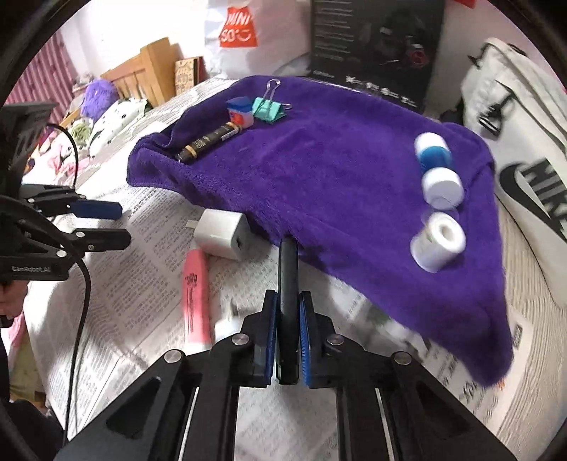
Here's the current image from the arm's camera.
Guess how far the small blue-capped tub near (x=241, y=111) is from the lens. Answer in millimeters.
204
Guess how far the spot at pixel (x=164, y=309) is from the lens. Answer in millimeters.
131
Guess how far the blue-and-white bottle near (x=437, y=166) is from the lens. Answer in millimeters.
145
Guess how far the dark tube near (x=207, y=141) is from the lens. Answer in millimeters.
203
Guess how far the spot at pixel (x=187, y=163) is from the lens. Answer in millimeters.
201
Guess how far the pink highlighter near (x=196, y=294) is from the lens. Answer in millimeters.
126
